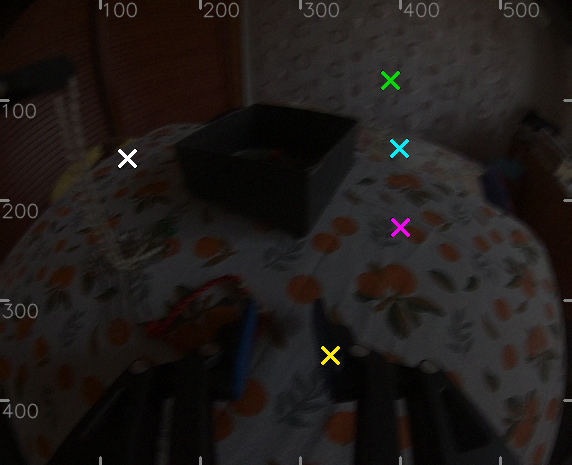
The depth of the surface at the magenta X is eighteen centimetres.
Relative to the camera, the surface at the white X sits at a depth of thirty centimetres.
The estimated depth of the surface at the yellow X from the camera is seven centimetres.
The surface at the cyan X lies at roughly ninety-four centimetres from the camera.
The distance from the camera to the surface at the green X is one hundred forty-four centimetres.
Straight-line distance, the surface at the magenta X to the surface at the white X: thirty-nine centimetres.
